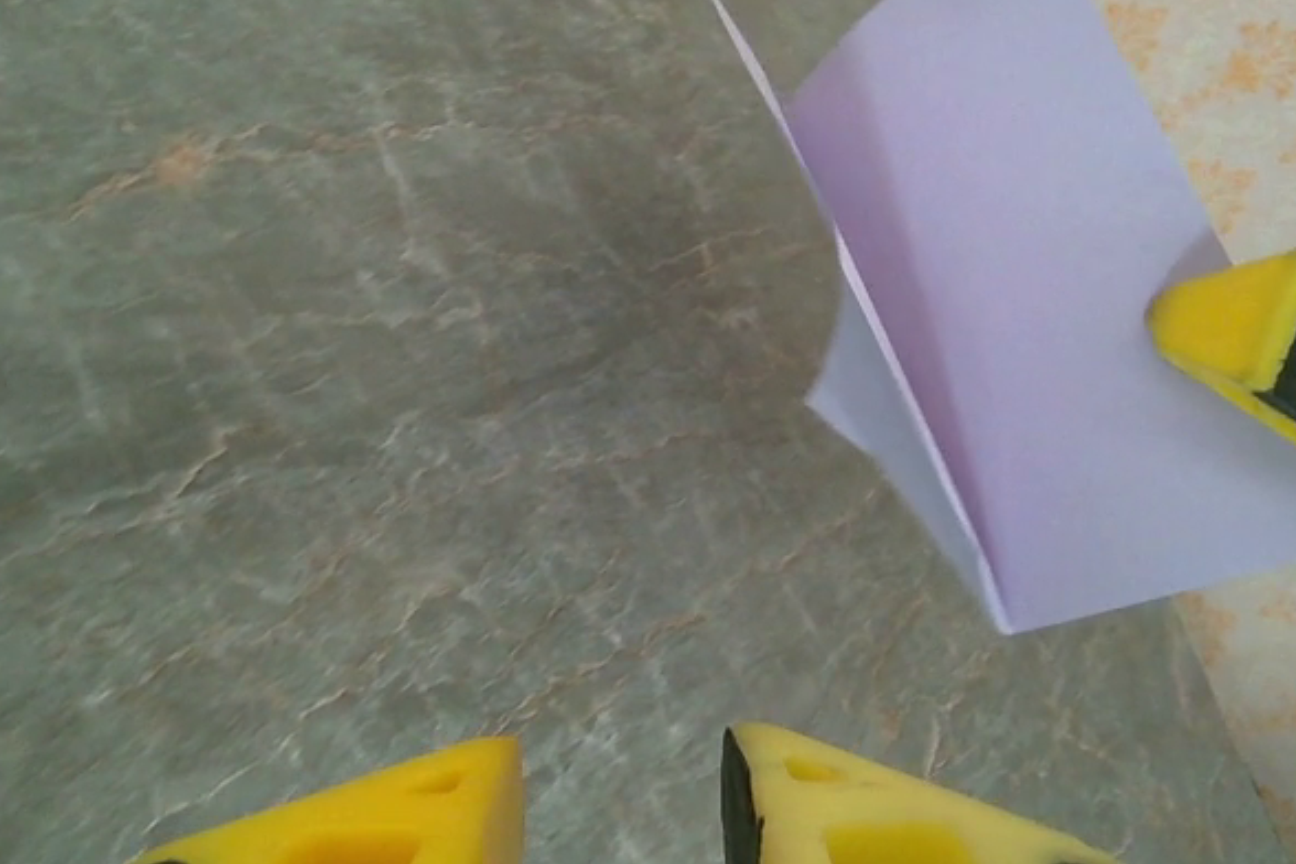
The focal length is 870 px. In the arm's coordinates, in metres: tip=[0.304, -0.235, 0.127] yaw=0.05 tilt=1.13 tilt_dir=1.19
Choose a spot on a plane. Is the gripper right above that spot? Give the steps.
Plane: at (1021, 318)
Spot straight below the gripper: (247, 843)
Error right in the picture ≈ 0.142 m
Error up in the picture ≈ 0.132 m
Picture right, in the arm's axes = (cos(yaw), sin(yaw)) = (cos(0.05), sin(0.05)) = (0.999, 0.050)
Picture up, in the arm's axes = (-sin(yaw), cos(yaw)) = (-0.050, 0.999)
Move = error right × picture right + error up × picture up = 0.142 × (0.999, 0.050) + 0.132 × (-0.050, 0.999) = (0.135, 0.139) m
Target = tip + move = (0.304, -0.235) + (0.135, 0.139) = (0.439, -0.096) m
Length of the move = √(0.135² + 0.139²) = 0.194 m
Lined up (within 0.02 m)? 0.194 ≥ 0.02, so no
